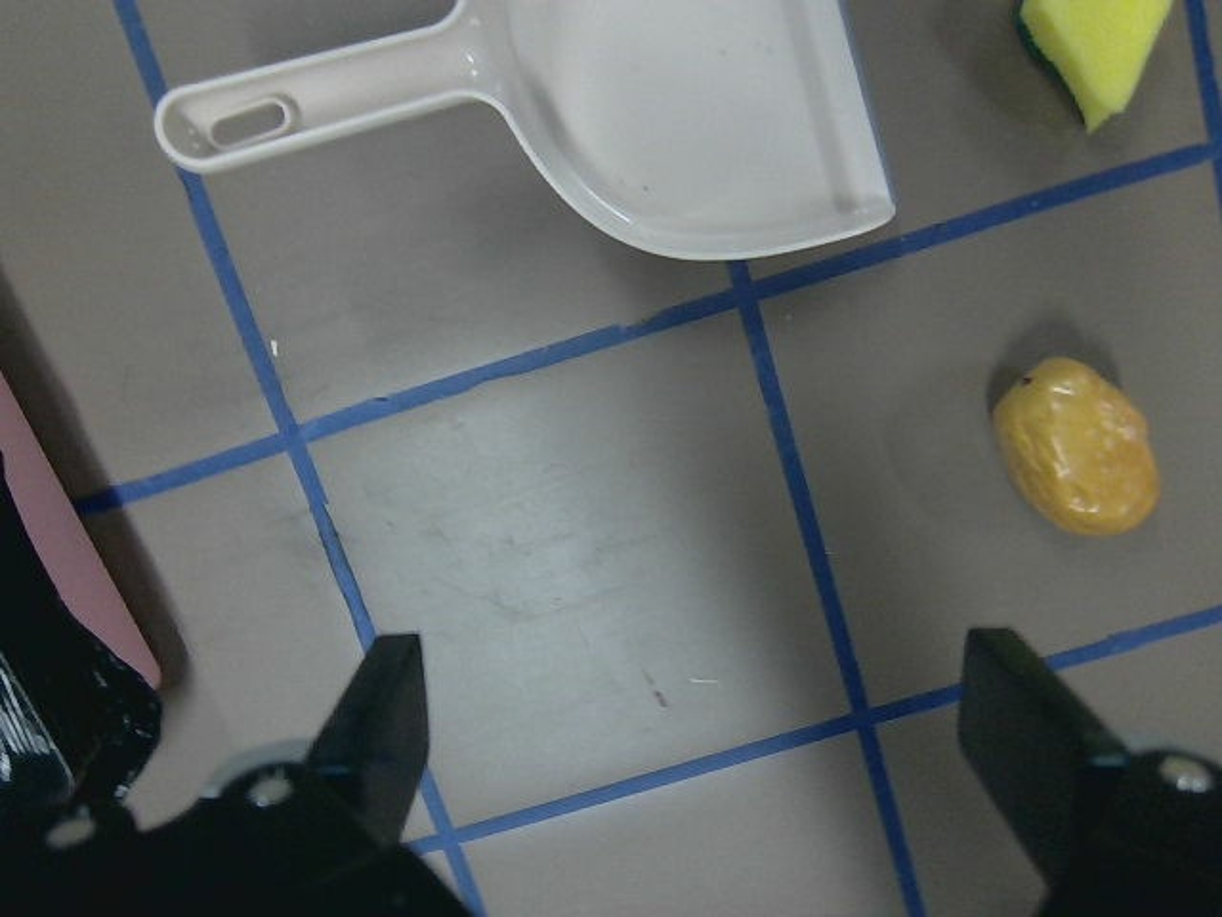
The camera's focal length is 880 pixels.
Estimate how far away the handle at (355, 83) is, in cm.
36.7
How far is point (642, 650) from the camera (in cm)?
46.8
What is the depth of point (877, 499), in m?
0.462
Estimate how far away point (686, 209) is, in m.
0.412
